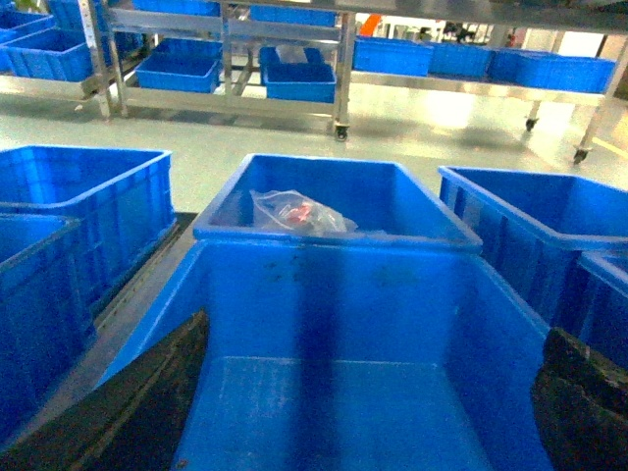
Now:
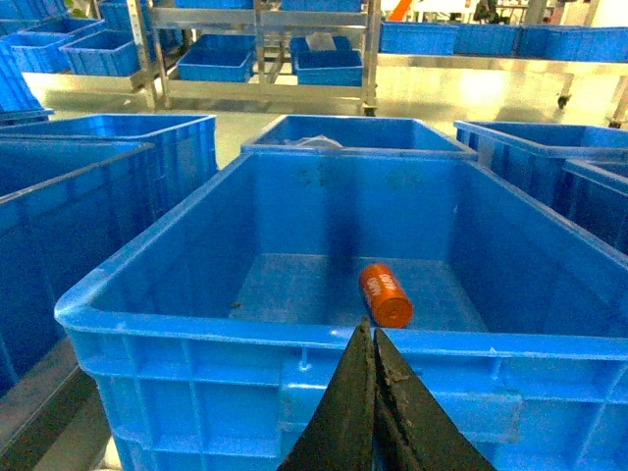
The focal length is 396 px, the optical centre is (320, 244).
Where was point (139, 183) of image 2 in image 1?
[58, 275]
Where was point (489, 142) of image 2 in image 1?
[480, 204]
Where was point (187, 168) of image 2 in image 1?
[133, 223]
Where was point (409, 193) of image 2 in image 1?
[401, 291]
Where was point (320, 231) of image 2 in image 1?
[292, 332]
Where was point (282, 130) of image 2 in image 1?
[247, 177]
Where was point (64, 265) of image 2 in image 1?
out of view
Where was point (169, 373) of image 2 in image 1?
out of view
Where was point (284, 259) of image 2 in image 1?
[246, 367]
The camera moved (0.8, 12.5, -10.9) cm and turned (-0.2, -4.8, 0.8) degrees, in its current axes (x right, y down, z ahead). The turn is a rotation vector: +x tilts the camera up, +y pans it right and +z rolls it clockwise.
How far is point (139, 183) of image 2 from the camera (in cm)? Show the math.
Same point in image 1: (58, 275)
Lens distortion: small
With the camera's turn undone = (58, 275) rotated by (0.2, 4.8, -0.8) degrees = (104, 275)
Disparity in y = 275 - 183 = 92 px
Pixels from centre = 275 - 244 = 31 px
Depth = (focal length · move down - pixels from centre · move ahead) / disparity = (396 · 12.5 - 31 · (-10.9)) / 92 = (4950 - (-337.9)) / 92 = 5287.9 / 92 = 57.5 cm
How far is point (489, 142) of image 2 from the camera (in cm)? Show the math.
Same point in image 1: (480, 204)
Lens distortion: small
With the camera's turn undone = (480, 204) rotated by (0.2, 4.8, -0.8) degrees = (519, 198)
Disparity in y = 198 - 142 = 56 px
Pixels from centre = 198 - 244 = -46 px
Depth = (focal length · move down - pixels from centre · move ahead) / disparity = (396 · 12.5 - (-46) · (-10.9)) / 56 = (4950 - 501.4) / 56 = 4448.6 / 56 = 79.4 cm
